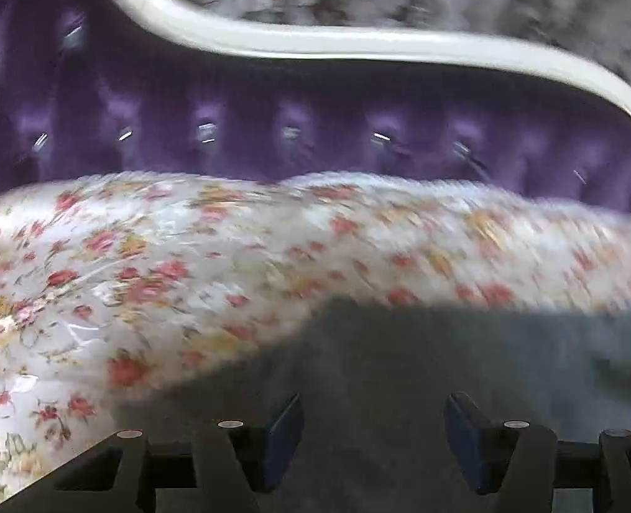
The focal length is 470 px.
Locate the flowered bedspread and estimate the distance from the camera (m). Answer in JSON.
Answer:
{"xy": [71, 286], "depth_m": 0.283}

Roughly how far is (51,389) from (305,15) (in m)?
0.462

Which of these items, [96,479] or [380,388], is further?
[380,388]

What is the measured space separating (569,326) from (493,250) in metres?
0.114

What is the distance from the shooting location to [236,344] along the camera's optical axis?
0.254 metres

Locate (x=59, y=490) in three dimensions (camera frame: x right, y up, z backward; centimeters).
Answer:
(-4.8, -4.1, -6.7)

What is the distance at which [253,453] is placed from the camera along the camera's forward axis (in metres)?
0.097

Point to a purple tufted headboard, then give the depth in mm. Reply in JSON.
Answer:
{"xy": [319, 143], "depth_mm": 485}

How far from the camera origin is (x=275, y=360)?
22.8 centimetres

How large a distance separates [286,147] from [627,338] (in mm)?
372

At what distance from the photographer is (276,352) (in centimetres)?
23.2

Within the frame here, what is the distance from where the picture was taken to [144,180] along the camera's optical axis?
1.314ft

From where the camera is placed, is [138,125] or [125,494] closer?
[125,494]

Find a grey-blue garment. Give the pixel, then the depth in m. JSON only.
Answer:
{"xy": [506, 367], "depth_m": 0.243}

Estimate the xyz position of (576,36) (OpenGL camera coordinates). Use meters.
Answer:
(0.335, 0.305, -0.498)

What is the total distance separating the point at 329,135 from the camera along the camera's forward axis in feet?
1.582

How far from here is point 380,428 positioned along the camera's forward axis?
0.650 feet

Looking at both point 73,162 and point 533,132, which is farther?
point 533,132

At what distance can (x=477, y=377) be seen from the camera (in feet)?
0.768

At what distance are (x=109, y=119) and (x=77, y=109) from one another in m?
0.038
